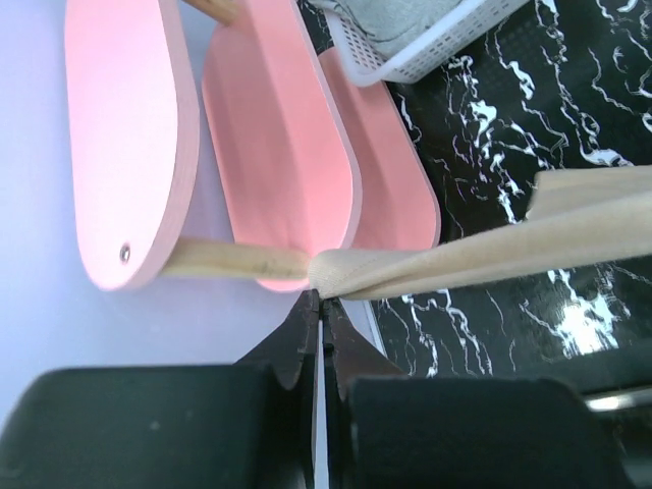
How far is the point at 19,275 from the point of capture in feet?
1.005

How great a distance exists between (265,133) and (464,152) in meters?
0.244

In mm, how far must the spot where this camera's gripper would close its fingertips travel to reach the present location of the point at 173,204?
128

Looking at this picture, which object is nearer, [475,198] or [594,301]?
[594,301]

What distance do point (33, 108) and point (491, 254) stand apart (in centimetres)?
43.2

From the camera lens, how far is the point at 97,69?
1.083 ft

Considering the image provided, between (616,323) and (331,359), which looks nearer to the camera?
(331,359)

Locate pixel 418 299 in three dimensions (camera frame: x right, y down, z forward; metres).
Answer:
(0.117, 0.066, 0.515)

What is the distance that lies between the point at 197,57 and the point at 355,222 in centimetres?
35.1

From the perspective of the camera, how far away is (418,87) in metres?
0.540

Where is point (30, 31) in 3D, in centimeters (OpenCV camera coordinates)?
(-30.0, -21.9, 39.7)

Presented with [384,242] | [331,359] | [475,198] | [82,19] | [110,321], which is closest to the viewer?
[331,359]

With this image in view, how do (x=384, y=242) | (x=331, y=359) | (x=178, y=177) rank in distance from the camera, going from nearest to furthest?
(x=331, y=359), (x=178, y=177), (x=384, y=242)

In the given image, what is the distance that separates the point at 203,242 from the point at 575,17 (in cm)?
45.0

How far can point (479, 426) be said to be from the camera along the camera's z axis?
0.031 metres

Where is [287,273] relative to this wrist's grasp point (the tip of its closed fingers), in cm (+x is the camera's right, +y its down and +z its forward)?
(-3.4, 0.4, 21.1)

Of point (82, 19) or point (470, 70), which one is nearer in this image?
point (82, 19)

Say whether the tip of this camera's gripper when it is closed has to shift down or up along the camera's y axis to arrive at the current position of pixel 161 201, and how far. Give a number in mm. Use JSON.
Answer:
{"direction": "up", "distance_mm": 47}

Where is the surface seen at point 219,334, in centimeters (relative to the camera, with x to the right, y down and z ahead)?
(-11.4, 9.1, 41.8)

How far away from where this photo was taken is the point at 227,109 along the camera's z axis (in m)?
0.493

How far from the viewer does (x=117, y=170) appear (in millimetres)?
279

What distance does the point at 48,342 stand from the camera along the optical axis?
303 mm

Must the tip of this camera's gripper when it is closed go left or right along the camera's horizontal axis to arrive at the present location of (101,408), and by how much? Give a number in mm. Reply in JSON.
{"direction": "left", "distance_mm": 16}

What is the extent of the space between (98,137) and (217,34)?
0.286 m

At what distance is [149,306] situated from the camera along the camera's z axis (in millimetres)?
374

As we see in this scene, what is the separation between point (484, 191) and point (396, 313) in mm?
192

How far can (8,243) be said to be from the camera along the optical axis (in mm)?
309
